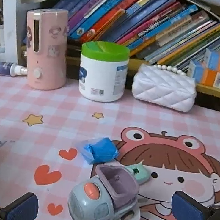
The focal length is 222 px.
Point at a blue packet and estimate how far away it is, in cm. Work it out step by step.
Location: (99, 149)
Opposite edges: (81, 154), (116, 147)
Size in pixels = √((116 − 81)² + (154 − 147)²) = 36 px
True size ≈ 4.6 cm
Distance from the camera = focal length × true size / size in pixels = 222 × 4.6 / 36 = 28.4 cm
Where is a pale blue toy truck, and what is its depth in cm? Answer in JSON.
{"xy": [102, 203], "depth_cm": 17.0}
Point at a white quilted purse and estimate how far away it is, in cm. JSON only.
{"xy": [164, 87], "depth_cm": 39.3}
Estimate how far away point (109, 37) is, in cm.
50.5
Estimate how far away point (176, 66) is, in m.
0.504
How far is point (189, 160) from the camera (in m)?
0.314
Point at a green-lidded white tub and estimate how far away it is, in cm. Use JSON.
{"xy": [104, 70], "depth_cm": 37.6}
